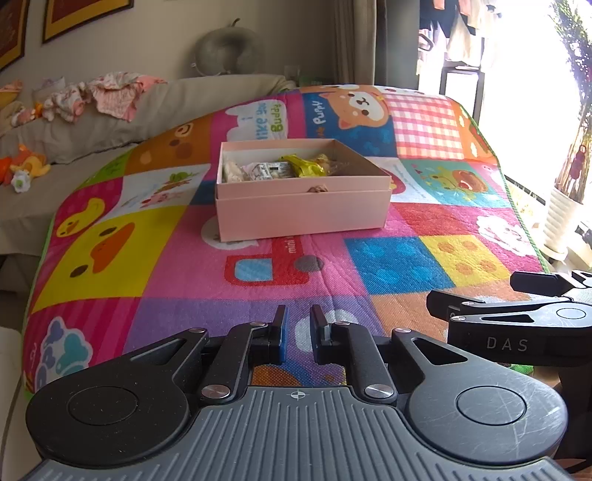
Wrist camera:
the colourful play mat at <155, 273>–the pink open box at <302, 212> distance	16.4 centimetres
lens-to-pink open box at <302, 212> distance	29.8 centimetres
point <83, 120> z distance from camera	93.4 centimetres
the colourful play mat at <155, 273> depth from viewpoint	23.8 centimetres
